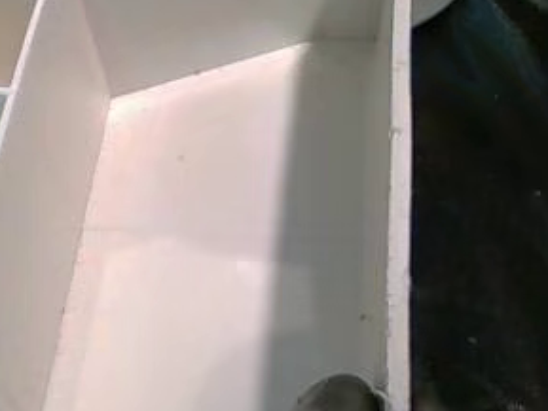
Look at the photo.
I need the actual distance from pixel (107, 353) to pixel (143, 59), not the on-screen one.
0.075 m
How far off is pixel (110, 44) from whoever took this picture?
0.180 m
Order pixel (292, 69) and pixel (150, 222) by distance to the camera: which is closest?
pixel (150, 222)
